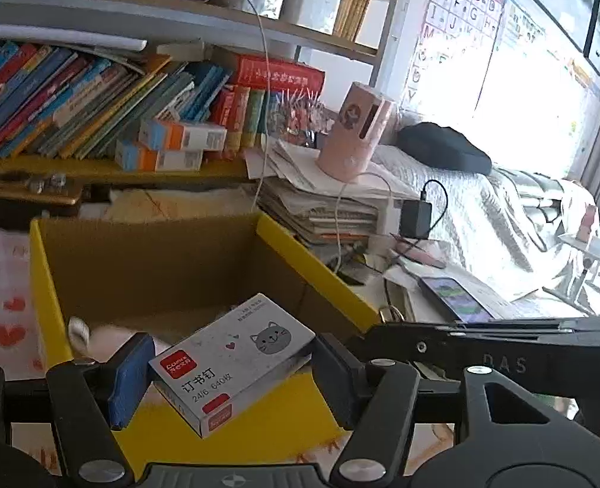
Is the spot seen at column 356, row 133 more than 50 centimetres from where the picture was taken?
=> yes
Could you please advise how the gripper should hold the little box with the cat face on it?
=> Gently, without crushing the cardboard.
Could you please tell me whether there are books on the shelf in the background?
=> Yes, there are.
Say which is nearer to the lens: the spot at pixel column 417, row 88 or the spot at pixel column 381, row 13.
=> spot at pixel column 381, row 13
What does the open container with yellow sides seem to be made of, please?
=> It seems to be made of cardboard.
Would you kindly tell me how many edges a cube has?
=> A cube has twelve edges.
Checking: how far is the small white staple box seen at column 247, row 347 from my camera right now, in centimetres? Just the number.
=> 14.7
